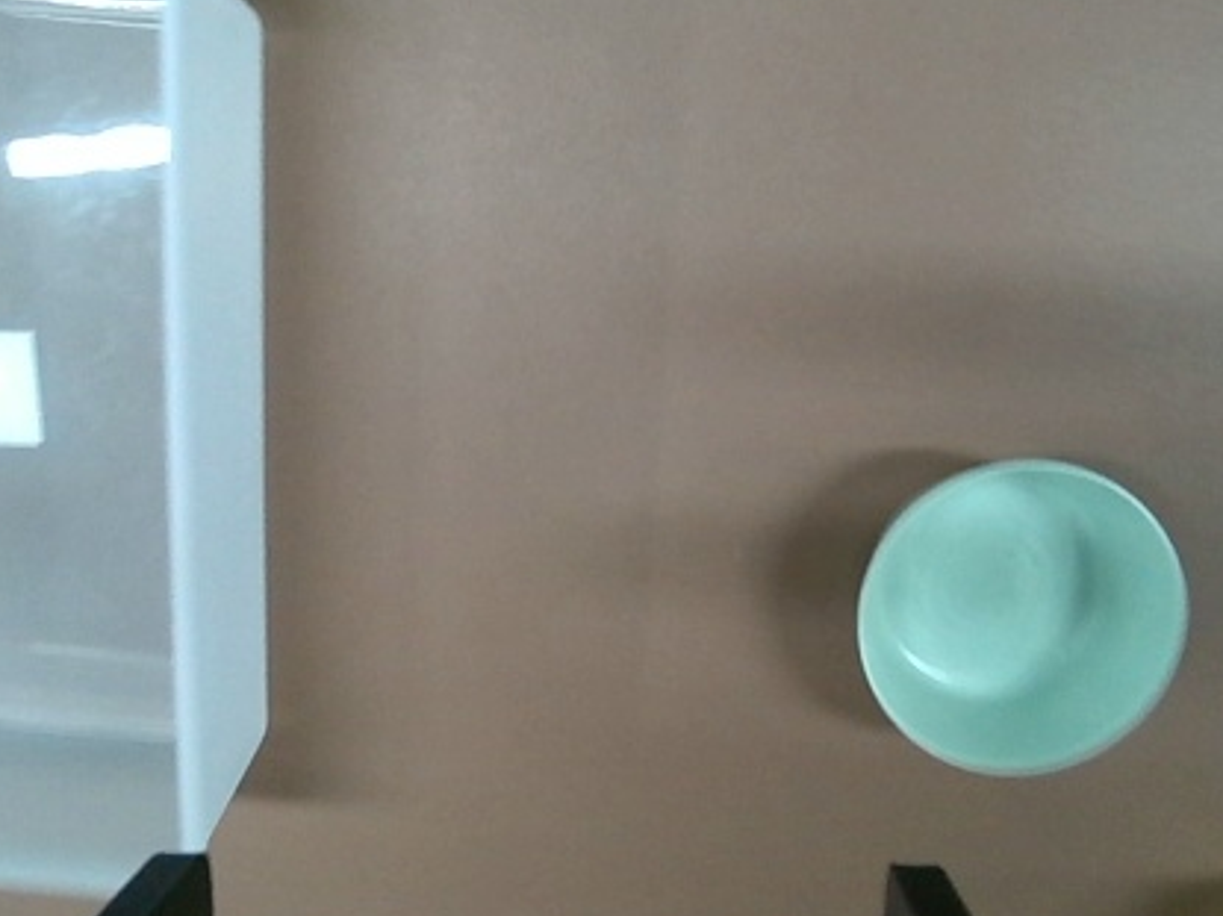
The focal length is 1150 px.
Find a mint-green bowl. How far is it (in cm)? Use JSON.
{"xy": [1021, 617], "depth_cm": 46.6}
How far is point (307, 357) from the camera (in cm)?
45.3
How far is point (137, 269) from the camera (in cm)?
44.8
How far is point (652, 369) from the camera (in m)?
0.45
